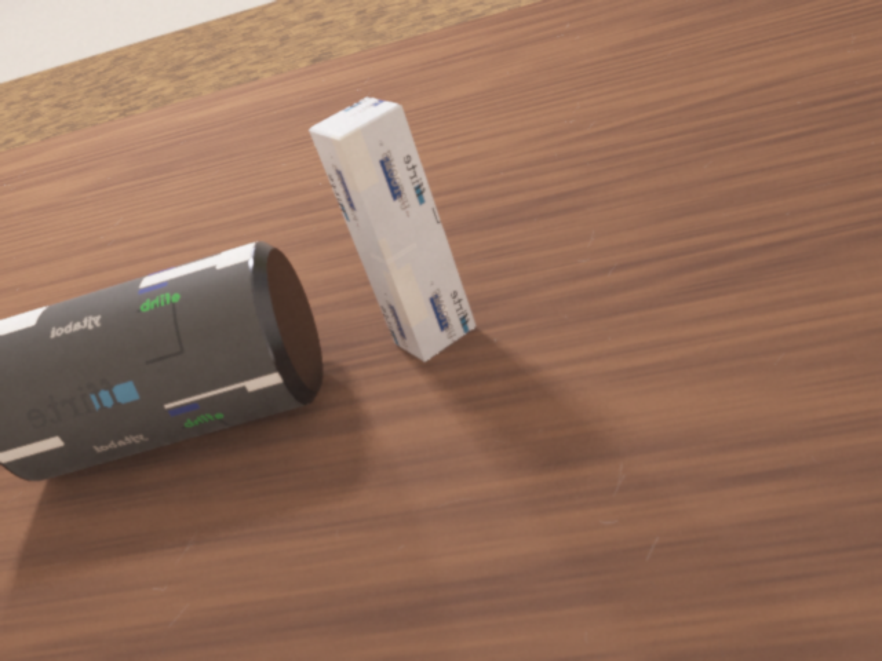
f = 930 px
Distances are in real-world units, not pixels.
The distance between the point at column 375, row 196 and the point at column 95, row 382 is 12.1 centimeters.
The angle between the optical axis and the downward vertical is 57 degrees.
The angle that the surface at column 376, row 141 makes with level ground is 90 degrees.
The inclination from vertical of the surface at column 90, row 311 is 78 degrees.
